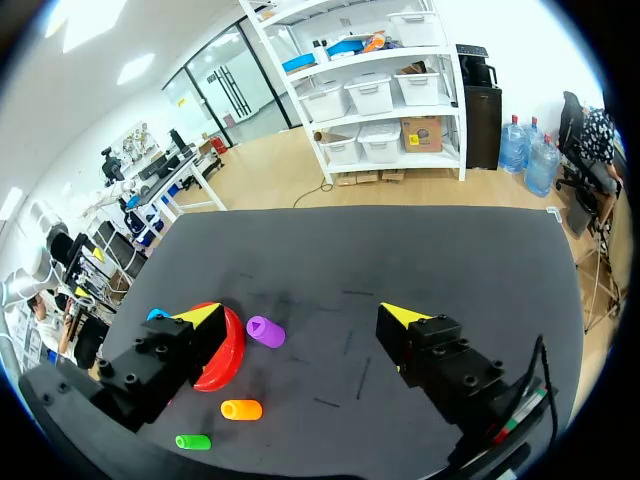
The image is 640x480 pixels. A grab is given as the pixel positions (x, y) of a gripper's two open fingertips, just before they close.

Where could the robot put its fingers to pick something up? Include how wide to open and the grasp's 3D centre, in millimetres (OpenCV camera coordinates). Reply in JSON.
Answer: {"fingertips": [[259, 349], [277, 317]], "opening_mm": 54, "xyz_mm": [-56, 140, 271]}

